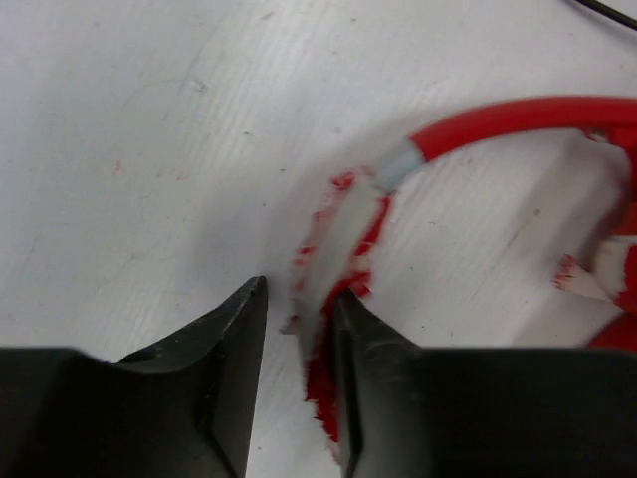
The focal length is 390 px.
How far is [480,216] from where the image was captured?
0.481ft

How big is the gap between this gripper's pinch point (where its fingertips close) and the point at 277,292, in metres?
0.008

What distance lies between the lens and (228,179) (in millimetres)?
137

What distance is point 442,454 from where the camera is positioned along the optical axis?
3.4 cm

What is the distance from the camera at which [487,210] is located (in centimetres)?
14.6

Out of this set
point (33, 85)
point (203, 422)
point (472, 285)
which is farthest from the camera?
point (472, 285)

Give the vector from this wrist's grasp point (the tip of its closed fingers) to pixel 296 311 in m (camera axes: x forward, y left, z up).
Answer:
(-0.001, 0.000, -0.009)

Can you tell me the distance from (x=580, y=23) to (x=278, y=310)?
0.145 m

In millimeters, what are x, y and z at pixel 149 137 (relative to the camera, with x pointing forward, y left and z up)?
(132, 55, 35)

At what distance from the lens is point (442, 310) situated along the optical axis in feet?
0.516

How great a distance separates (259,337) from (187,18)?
108 mm

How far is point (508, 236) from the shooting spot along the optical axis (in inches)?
5.89

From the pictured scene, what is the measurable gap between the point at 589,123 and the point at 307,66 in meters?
0.086

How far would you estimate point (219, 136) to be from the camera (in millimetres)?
133

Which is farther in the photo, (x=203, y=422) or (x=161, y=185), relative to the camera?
(x=161, y=185)

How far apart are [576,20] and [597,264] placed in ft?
0.281

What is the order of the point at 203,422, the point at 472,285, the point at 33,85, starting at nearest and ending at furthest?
the point at 203,422 < the point at 33,85 < the point at 472,285

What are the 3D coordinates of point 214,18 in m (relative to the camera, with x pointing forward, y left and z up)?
(0.122, 0.030, 0.071)

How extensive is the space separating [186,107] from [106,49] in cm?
3.0

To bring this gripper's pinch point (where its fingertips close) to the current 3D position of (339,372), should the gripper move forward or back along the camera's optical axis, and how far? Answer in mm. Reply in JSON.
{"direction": "back", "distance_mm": 44}

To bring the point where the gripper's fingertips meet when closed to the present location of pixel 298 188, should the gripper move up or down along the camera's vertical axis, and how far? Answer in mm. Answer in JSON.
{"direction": "up", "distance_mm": 36}

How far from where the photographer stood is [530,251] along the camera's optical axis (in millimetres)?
152

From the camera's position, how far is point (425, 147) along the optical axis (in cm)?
11.8

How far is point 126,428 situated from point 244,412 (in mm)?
69

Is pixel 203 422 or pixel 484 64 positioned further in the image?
pixel 484 64

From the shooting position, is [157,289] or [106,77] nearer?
[106,77]

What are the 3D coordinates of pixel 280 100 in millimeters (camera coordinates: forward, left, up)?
(131, 10, 48)
